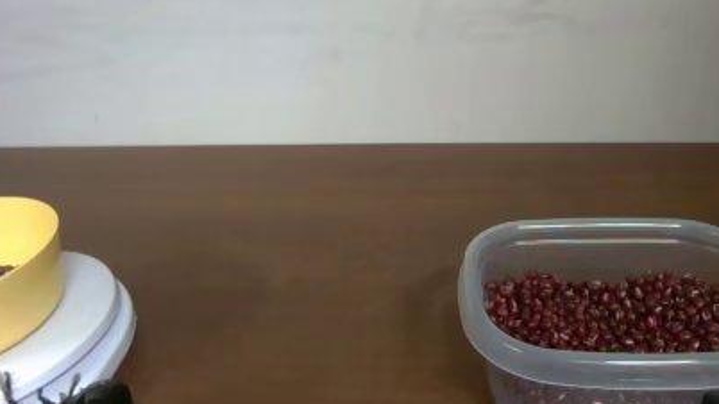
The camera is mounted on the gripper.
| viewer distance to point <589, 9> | 54.0 cm |
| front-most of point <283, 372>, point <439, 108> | point <283, 372> |
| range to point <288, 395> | 32.9 cm |
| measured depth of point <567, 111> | 59.2 cm |
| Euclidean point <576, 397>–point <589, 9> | 41.6 cm |
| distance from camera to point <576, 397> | 25.3 cm |
